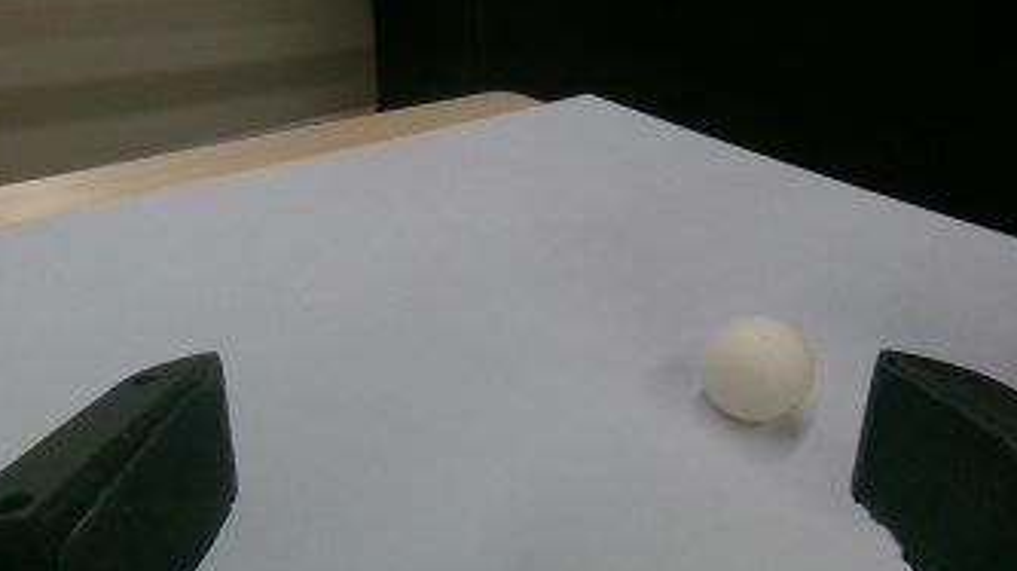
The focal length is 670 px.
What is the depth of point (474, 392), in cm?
25.6
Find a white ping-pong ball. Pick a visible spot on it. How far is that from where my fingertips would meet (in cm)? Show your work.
Where the fingertips would meet: pixel (530, 380), depth ≈ 11.4 cm
White ping-pong ball: pixel (758, 358), depth ≈ 23.2 cm
Forward = object depth - fingertip depth = 23.2 - 11.4 = 11.8 cm
Right of the fingertips ≈ 9.1 cm
Down from the fingertips ≈ 0.0 cm
Total distance = sqrt(forward^2 + right^2 + down^2) = sqrt(11.8^2 + 9.1^2 + 0.0^2) = 14.9 cm
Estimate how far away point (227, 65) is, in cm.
147.2
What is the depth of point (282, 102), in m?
1.60
